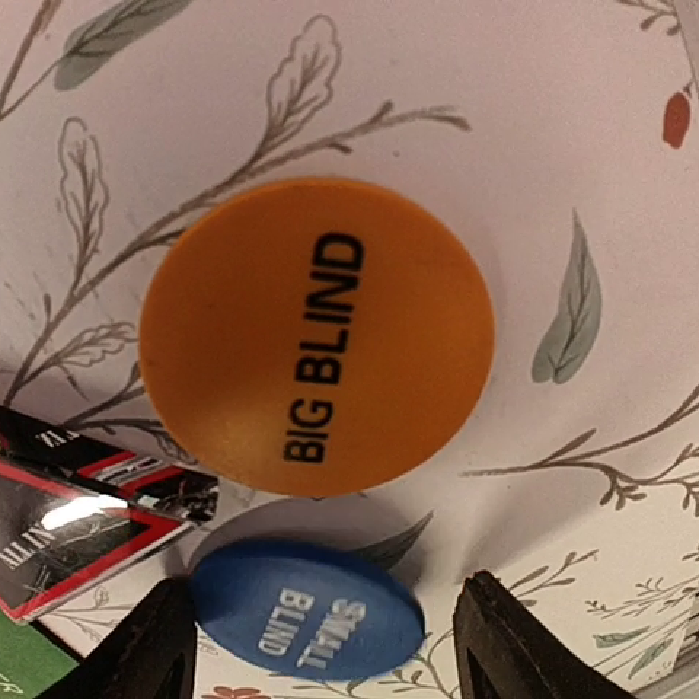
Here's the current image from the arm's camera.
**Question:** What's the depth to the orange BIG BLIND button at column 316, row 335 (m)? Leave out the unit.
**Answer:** 0.063

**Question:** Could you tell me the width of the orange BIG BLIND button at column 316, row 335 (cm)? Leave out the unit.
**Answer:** 4.7

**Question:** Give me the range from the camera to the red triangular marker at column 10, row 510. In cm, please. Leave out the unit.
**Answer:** 6.8

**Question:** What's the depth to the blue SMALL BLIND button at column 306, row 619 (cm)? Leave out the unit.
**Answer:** 8.8

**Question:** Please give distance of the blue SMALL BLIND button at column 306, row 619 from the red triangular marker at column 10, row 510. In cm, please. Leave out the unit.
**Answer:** 5.9

